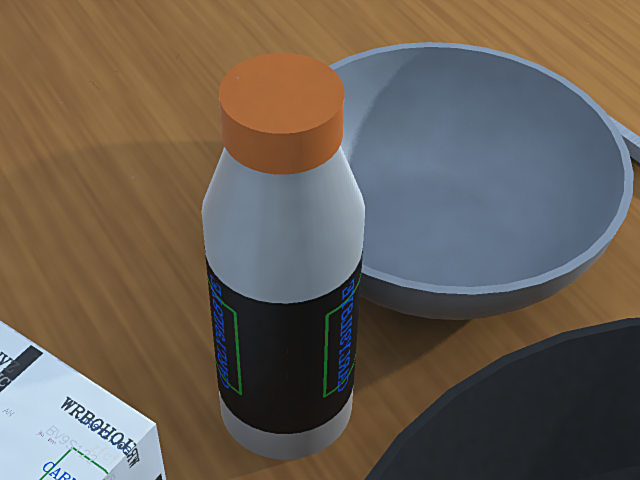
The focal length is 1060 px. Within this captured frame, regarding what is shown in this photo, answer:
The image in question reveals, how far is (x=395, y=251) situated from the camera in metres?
0.389

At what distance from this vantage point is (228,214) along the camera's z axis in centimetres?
26.5

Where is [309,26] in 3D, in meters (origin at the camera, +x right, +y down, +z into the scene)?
(-0.005, -0.099, 0.488)

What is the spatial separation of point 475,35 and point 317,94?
252mm

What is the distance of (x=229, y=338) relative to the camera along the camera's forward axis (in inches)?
11.72

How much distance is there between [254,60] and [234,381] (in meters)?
0.101

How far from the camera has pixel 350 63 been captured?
0.402 m

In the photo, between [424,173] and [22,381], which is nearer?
[22,381]

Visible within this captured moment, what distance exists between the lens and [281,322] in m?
0.282

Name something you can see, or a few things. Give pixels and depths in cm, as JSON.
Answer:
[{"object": "bottle", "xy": [284, 257], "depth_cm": 26.5}]

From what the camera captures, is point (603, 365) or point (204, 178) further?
point (204, 178)

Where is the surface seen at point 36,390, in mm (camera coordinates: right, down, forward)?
(-71, 37, 263)

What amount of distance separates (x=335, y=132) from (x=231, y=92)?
0.027 m

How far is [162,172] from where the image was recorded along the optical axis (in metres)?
0.421

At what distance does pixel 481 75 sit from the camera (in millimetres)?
412

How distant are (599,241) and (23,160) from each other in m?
0.228

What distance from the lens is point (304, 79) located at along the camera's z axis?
0.255m

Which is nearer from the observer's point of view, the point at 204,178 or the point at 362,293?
the point at 362,293
